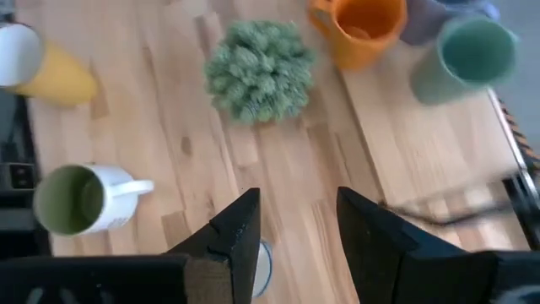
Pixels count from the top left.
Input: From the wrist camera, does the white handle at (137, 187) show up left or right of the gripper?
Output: left
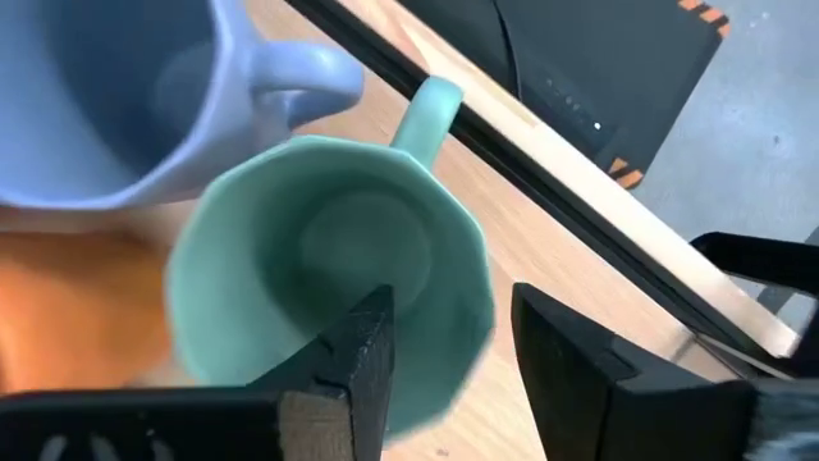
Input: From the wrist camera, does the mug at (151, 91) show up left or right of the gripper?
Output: left
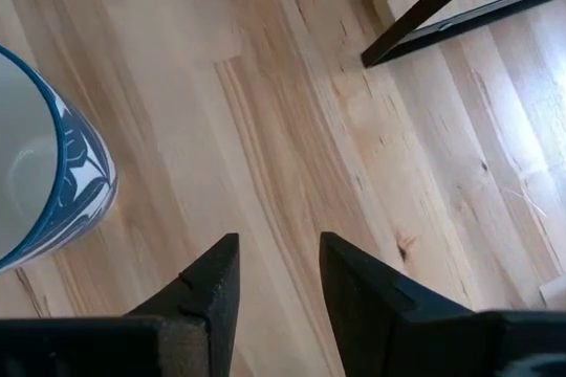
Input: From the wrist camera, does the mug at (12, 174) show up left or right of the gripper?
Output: left
